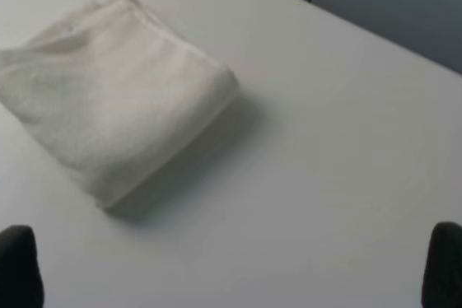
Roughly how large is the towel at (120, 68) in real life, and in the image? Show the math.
Actual size: about 16.1 cm
Edges: (39, 144), (166, 26)
Apparent size = sqrt((166 - 39)^2 + (144 - 26)^2) = 173 px
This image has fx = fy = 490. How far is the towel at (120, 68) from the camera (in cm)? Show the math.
Depth = focal length * actual size / apparent size = 490 * 16.1 / 173 = 45.6 cm
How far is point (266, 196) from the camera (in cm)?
44.4
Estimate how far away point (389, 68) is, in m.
0.501
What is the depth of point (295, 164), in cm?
45.7
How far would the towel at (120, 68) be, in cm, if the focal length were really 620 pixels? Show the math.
Depth = focal length * actual size / apparent size = 620 * 16.1 / 173 = 57.7 cm
